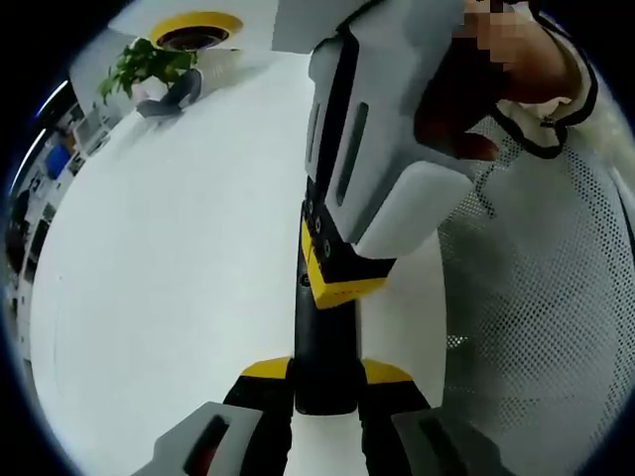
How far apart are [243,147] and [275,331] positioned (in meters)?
0.210

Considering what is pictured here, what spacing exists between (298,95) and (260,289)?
1.058 ft

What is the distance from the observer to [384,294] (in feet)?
0.470

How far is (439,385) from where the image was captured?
0.114 meters

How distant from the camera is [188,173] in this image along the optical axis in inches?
7.94

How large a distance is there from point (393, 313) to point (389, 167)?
12.4cm

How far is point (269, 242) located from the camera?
16.2 centimetres

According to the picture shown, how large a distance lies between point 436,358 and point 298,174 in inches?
7.83

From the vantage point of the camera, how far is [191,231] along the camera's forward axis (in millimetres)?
167

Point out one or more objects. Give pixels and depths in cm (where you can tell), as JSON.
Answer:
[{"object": "long black remote control", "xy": [316, 342], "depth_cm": 11.2}, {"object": "white table", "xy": [169, 268], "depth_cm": 15.2}, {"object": "green plant", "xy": [149, 64]}]

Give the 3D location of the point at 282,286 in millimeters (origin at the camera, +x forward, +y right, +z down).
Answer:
(148, -32, 23)

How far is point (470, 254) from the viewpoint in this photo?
15.3cm

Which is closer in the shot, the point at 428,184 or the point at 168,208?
the point at 428,184

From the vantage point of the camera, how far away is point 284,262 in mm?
155

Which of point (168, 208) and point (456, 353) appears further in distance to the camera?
point (168, 208)

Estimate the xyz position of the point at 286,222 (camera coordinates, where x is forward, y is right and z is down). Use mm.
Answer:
(170, -34, -26)

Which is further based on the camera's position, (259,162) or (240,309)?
(259,162)

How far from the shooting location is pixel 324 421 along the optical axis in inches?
4.23
